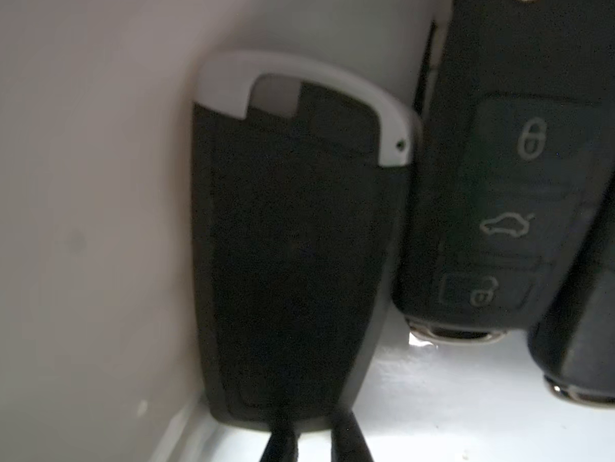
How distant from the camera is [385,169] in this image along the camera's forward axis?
0.06m

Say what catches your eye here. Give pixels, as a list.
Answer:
- black car key (293, 243)
- box wall (10, 213)

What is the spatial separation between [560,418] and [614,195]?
6.5cm

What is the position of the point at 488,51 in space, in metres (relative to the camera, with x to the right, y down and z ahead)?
(0.027, -0.025, 0.051)

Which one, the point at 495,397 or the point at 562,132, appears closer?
the point at 562,132

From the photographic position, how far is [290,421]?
7.7cm

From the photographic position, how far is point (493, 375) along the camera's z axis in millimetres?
88

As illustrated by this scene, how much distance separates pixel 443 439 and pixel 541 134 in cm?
8.1

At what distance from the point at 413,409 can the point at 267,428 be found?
1.59 inches

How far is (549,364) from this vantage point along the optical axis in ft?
0.22

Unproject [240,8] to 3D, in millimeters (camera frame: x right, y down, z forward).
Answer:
(-12, -36, 60)

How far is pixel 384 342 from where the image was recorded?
0.09 metres

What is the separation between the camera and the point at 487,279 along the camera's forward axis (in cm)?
6.0

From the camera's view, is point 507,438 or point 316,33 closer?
point 316,33

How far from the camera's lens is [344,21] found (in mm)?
60

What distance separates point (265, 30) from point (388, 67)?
0.02m

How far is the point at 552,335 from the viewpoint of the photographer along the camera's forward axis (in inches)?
2.64
